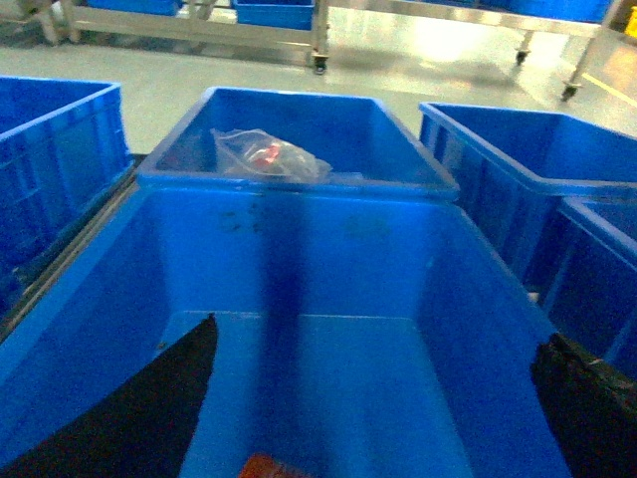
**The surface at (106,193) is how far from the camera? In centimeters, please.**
The depth is 72.3 cm.

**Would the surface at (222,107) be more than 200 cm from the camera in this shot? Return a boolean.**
False

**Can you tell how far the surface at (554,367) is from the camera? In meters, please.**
That's 0.090 m.

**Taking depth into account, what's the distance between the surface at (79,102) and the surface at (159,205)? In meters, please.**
Roughly 0.375 m.

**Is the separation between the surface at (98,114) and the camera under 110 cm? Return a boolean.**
True

